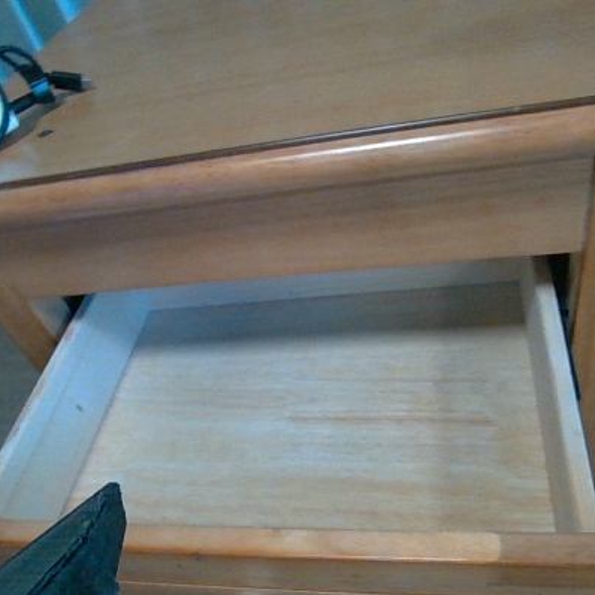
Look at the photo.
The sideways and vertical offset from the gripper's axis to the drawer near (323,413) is 0.003 metres to the right and 0.175 metres down.
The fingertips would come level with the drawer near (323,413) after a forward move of 0.279 metres.
